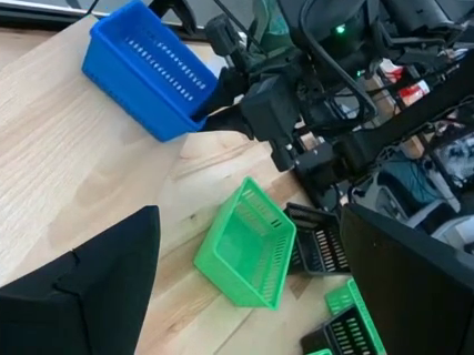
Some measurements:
the blue basket seen at column 151, row 50 width across ... 16cm.
greater camera distance (the black basket seen at column 319, row 259, the blue basket seen at column 151, row 50) ... The black basket.
